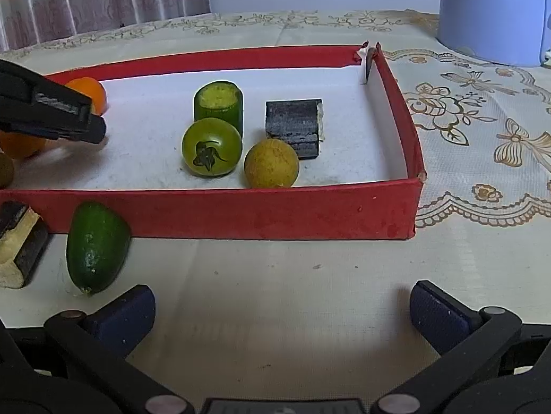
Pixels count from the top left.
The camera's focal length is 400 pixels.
**Question:** In a camera coordinate system whose z axis points into the scene, would the green avocado-like fruit near 99,234 sit at a higher z than the blue kettle near 500,13?
**Answer:** no

**Question:** Suppose a straight sweep across the picture passes the green round fruit near 211,148 and then the blue kettle near 500,13. Does it end on the left or right side?
**Answer:** right

**Question:** Which wording, closer to or farther from, turns 'the green avocado-like fruit near 99,234 is ___ the lens than the blue kettle near 500,13' into an incorrect statement?
**Answer:** farther from

**Question:** Suppose the frame gets spun around a half turn. Would the green avocado-like fruit near 99,234 then be to the right or left of the green round fruit near 211,148?
**Answer:** right

**Question:** After img = np.flipud(img), which side of the blue kettle near 500,13 is the green avocado-like fruit near 99,234 on, left or right?
**Answer:** left

